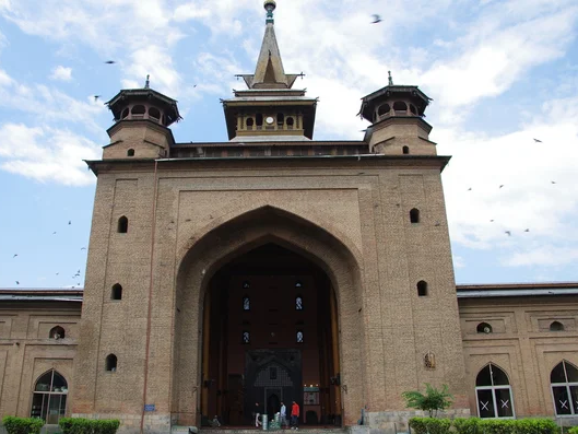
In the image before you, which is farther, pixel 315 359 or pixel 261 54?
pixel 261 54

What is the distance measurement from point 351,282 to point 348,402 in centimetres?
499

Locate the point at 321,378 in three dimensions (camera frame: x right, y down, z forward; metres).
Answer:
(1.85, 9.14, 33.07)

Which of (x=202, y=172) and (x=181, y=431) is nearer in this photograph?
(x=181, y=431)

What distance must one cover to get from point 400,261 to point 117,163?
1301cm

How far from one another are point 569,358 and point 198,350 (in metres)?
15.6

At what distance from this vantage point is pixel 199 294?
82.9 feet

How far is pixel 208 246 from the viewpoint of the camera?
25.7 meters

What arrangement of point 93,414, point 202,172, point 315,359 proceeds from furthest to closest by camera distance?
point 315,359, point 202,172, point 93,414

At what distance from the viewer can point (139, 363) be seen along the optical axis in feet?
74.1

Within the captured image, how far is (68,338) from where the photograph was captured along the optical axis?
975 inches

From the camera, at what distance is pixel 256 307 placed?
35.4 metres

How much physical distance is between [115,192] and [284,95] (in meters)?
13.7

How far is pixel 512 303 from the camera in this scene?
83.9 ft

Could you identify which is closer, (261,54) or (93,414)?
(93,414)

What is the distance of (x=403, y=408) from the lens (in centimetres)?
2231

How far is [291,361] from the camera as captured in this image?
111ft

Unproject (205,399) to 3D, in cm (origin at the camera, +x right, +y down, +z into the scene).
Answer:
(-382, 838, 2677)

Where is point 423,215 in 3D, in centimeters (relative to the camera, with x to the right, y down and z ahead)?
(576, -5, 2517)

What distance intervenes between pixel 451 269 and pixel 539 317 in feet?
15.7

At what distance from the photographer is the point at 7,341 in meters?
24.6

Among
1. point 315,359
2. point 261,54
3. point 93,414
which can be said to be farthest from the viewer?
point 261,54

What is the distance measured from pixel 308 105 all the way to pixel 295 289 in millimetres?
11134
